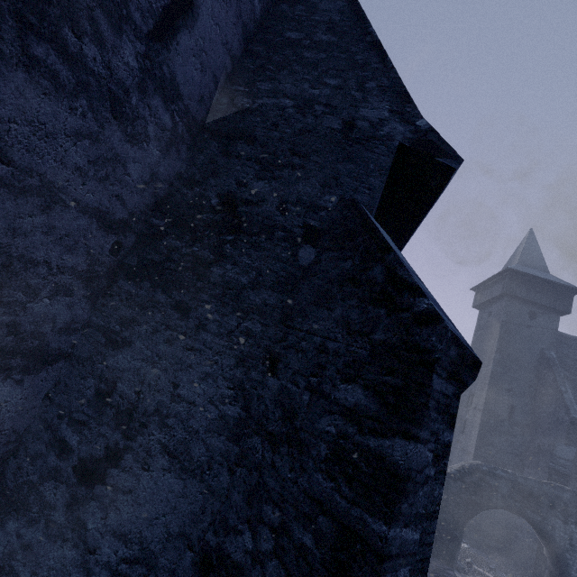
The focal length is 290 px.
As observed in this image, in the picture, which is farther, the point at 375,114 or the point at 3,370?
the point at 375,114

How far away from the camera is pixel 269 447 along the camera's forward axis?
2.28m

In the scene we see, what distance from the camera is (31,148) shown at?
6.82 ft

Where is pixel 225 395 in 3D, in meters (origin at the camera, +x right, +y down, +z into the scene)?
(-0.58, 0.99, 2.67)

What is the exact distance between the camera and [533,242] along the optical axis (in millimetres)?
20531

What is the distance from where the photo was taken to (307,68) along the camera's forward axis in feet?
12.7

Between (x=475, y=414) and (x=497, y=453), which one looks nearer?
(x=497, y=453)

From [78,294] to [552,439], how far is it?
20101mm

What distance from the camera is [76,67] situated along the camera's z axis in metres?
2.18

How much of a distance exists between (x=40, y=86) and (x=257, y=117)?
229cm

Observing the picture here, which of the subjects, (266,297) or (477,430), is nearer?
(266,297)

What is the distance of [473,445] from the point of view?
15.8 metres

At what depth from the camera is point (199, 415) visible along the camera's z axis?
8.67 feet

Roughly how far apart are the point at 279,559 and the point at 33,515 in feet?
7.58

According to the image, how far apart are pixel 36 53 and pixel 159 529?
12.0ft

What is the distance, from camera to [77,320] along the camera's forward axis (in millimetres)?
2922

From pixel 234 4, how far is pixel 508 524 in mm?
22159

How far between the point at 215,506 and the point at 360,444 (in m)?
1.41

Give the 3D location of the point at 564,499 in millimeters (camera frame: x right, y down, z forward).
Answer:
(9286, 7075, 9695)

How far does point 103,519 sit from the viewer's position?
247cm

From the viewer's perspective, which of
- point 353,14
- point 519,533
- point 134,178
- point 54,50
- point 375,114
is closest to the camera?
point 54,50

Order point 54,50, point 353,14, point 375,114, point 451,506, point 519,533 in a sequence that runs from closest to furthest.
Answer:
1. point 54,50
2. point 375,114
3. point 353,14
4. point 451,506
5. point 519,533

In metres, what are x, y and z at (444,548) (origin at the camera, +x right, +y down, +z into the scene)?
(5.31, 8.87, 9.84)
